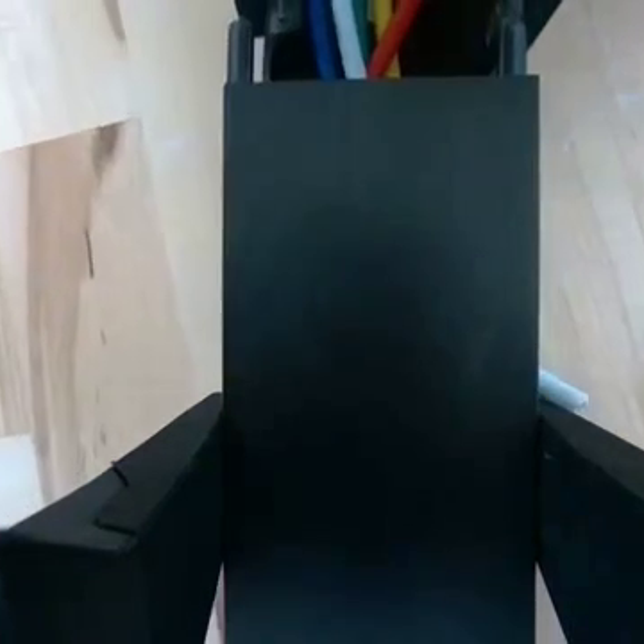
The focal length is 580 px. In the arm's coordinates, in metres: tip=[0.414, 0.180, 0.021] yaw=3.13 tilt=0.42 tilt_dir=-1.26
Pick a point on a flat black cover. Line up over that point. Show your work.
Flat black cover: pixel (380, 340)
Going straight down, the gripper lands at: (384, 417)
Offset right in the picture ≈ 0.000 m
Offset up in the picture ≈ 0.014 m
Picture right, in the arm's axes = (cos(yaw), sin(yaw)) = (cos(3.13), sin(3.13)) = (-1.000, 0.012)
Picture up, in the arm's axes = (-sin(yaw), cos(yaw)) = (-0.012, -1.000)
Move = offset right × picture right + offset up × picture up = 0.000 × (-1.000, 0.012) + 0.014 × (-0.012, -1.000) = (0.000, -0.014) m
New position = tip + move = (0.414, 0.180) + (0.000, -0.014) = (0.414, 0.166) m
Distance to move = √(0.000² + (-0.014)²) = 0.014 m
Lined up already (within 0.02 m)? 0.014 < 0.02, so yes
